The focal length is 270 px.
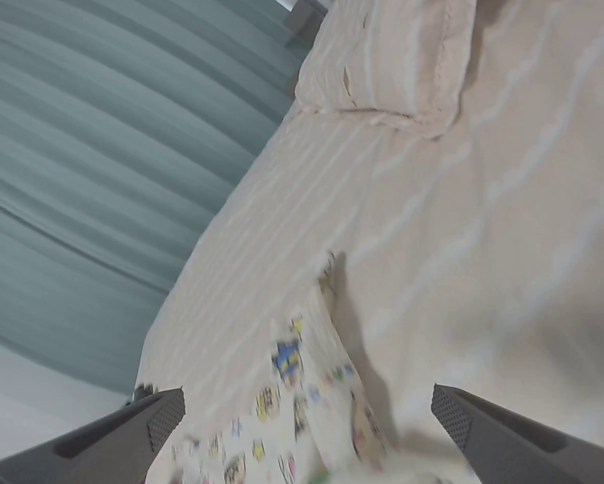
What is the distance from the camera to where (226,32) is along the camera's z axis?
3.585ft

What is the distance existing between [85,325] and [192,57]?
196.2 cm

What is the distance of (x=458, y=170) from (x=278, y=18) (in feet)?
4.666

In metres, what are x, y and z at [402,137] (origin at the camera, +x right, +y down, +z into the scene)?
(0.127, -0.134, 0.315)

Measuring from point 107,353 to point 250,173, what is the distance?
6.601 ft

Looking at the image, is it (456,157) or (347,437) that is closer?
(347,437)

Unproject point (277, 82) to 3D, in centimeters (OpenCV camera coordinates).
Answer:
(-12.7, -84.1, 128.9)

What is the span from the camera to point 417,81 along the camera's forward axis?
0.283 m

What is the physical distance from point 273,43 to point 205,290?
49.46 inches

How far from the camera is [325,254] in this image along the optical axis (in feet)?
1.079

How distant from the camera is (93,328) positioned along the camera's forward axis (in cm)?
164.3

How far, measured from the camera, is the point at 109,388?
78.20 inches

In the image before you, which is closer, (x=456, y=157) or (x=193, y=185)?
(x=456, y=157)

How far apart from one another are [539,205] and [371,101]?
0.966 ft

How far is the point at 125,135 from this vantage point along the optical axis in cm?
115.4

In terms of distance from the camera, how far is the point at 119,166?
121.4cm

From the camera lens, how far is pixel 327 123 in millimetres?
556

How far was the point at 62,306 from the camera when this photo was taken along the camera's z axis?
148.9cm

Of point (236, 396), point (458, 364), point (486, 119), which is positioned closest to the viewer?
point (458, 364)

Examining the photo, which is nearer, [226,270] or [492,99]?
[492,99]

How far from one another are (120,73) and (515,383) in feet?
5.300

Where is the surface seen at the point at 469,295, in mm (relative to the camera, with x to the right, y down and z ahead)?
(118, 36, 165)

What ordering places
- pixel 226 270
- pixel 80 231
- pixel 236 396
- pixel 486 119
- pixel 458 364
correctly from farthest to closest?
pixel 80 231 → pixel 226 270 → pixel 236 396 → pixel 486 119 → pixel 458 364
